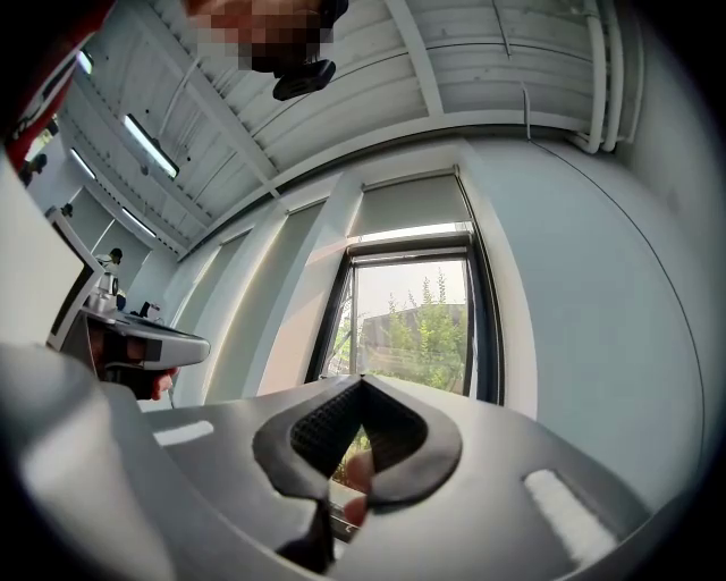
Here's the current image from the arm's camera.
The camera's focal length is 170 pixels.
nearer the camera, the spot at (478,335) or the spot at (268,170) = The spot at (478,335).
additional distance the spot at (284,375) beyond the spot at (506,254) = 6.0 inches.
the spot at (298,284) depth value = 27.0 inches.
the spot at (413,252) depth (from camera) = 35.8 inches.
